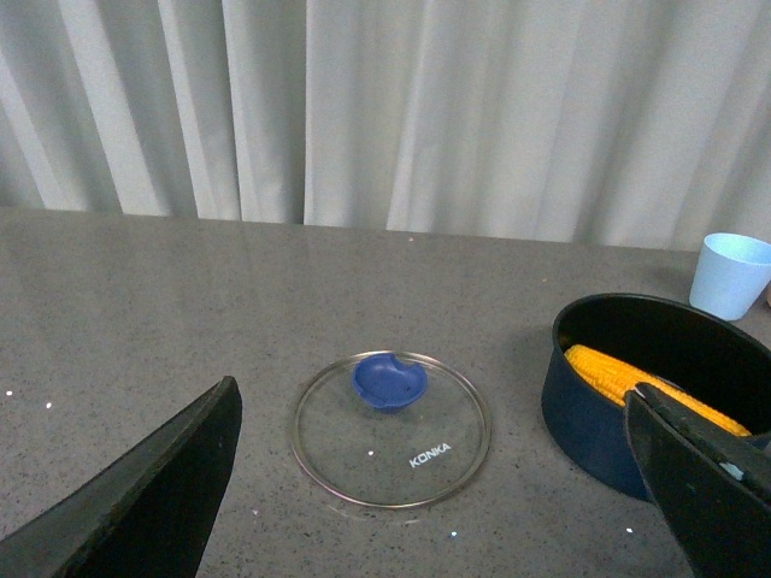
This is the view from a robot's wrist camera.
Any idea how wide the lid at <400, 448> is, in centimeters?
16.6 cm

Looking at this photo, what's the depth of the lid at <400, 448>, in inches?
15.3 in

